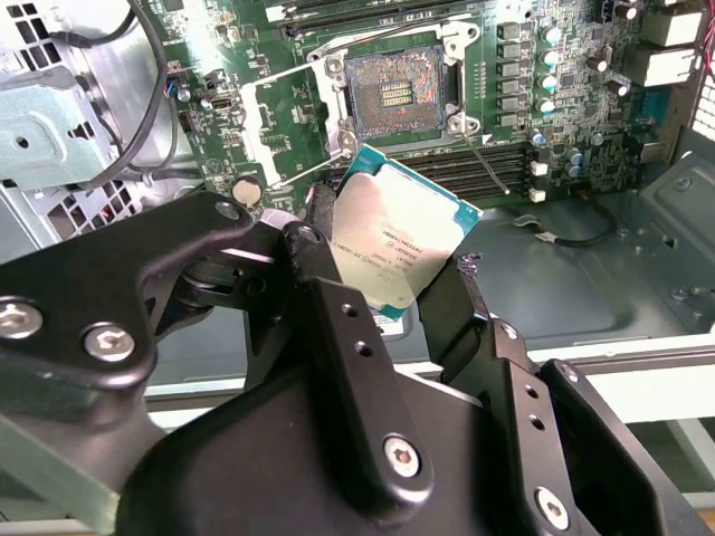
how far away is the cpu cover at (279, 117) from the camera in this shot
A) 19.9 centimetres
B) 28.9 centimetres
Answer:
B
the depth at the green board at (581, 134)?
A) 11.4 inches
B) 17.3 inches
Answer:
A
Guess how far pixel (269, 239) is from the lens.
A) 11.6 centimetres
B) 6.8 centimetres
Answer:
A
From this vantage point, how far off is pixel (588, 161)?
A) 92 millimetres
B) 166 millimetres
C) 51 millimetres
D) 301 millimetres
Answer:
D
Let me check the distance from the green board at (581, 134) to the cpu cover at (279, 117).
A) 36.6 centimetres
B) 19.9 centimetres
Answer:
B
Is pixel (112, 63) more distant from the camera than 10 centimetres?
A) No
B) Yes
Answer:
B
